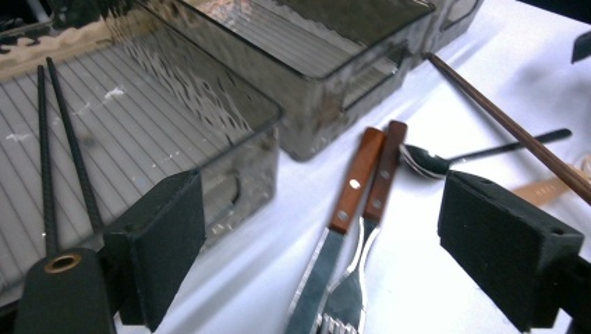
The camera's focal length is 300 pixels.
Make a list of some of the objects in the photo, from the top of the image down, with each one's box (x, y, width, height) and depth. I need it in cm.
gray transparent plastic bin: [145, 0, 290, 160], 31.2 cm
gray transparent plastic bin: [413, 0, 71, 67], 31.4 cm
gray transparent plastic bin: [0, 1, 282, 304], 25.4 cm
brown wooden chopstick: [425, 53, 166, 152], 21.1 cm
black chopstick: [38, 65, 22, 191], 19.1 cm
knife with wooden handle: [286, 128, 99, 206], 16.9 cm
black spoon: [400, 128, 171, 50], 23.0 cm

